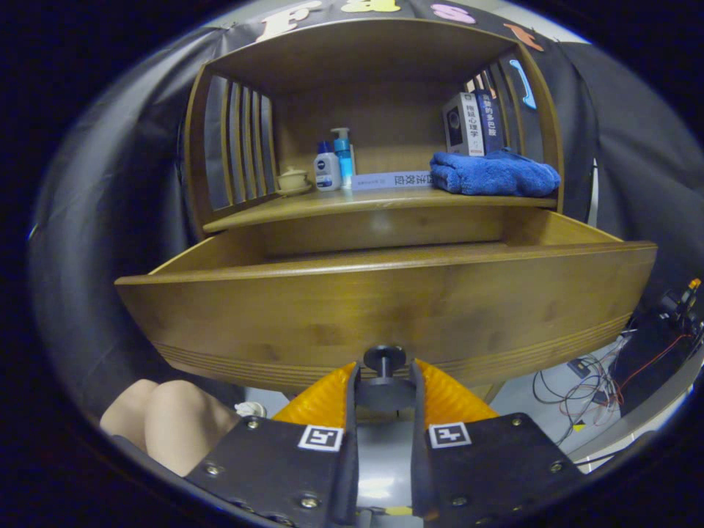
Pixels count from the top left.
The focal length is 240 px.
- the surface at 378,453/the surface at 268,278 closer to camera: The surface at 268,278.
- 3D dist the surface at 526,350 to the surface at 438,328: 81mm.
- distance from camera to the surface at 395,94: 478mm.
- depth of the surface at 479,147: 379mm.
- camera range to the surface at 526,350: 133mm.
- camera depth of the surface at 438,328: 134mm.
